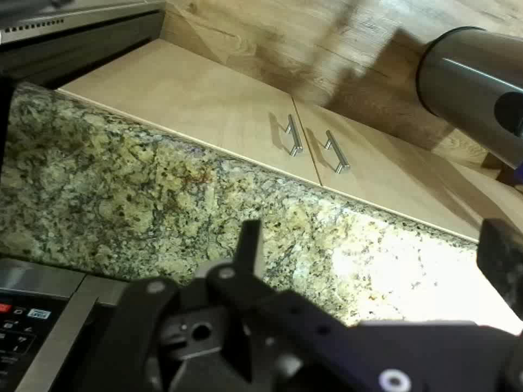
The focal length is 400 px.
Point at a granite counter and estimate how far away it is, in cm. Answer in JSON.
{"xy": [176, 185], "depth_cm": 50.3}
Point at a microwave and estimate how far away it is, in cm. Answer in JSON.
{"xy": [46, 280], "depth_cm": 48.7}
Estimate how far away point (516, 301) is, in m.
0.133
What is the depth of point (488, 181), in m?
1.368
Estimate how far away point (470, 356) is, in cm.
8.6
